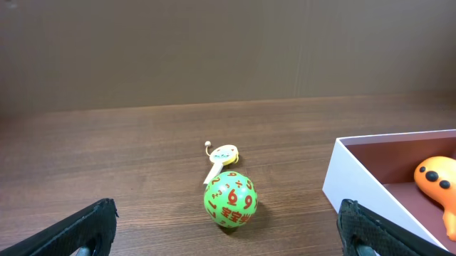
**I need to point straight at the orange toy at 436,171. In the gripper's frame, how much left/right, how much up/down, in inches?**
10.6 in right, then 4.2 in down.

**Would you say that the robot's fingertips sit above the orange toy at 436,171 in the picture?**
No.

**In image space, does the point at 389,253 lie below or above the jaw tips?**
Below.

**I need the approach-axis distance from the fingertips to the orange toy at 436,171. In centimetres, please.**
17.1 cm.

